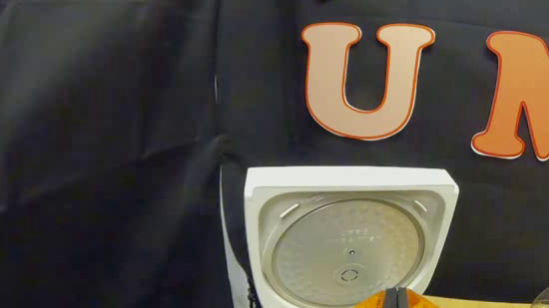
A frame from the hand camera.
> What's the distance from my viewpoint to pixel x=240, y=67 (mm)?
That's 854 millimeters.
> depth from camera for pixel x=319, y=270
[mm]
The camera is 322 millimeters from pixel x=319, y=270.
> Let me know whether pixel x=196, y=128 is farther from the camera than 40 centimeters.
Yes
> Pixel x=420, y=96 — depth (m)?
0.602 meters from the camera.
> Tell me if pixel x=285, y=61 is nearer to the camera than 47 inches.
Yes
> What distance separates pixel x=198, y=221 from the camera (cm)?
It's about 89.0 centimeters away.
